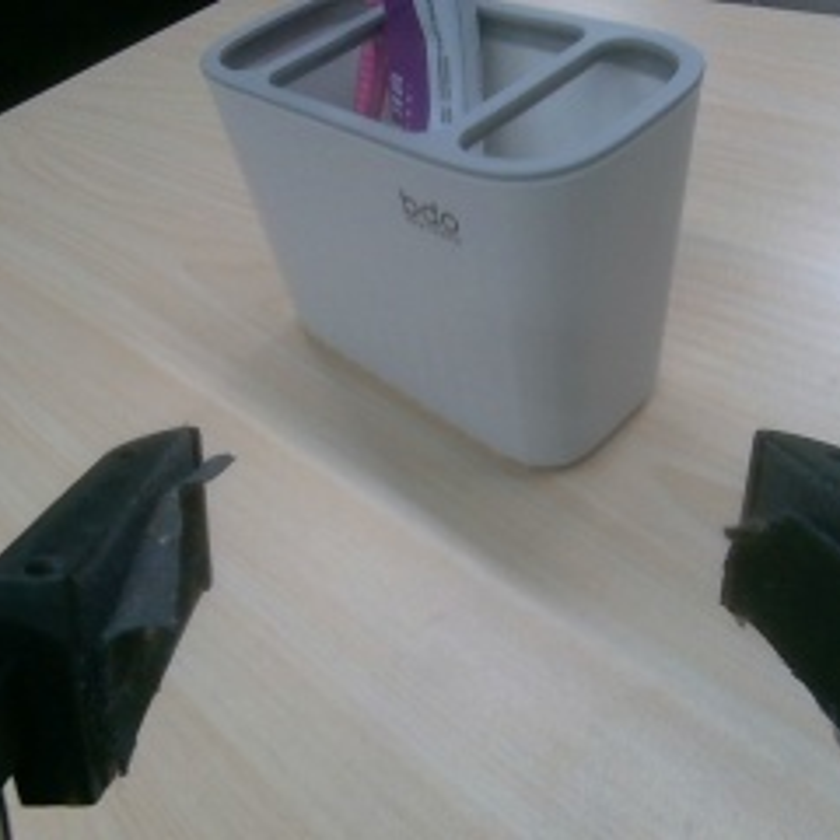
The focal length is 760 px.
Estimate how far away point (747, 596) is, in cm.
9.3
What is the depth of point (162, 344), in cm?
33.0
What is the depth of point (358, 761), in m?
0.201
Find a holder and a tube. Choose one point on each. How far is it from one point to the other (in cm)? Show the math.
Holder: at (484, 264), depth ≈ 19.4 cm
Tube: at (414, 40), depth ≈ 23.5 cm
Gap in the image plane ≈ 8.0 cm
Depth gap = 23.5 - 19.4 = 4.1 cm
Distance = sqrt(gap in the image plane^2 + depth gap^2) = sqrt(8.0^2 + 4.1^2) = 9.0 cm
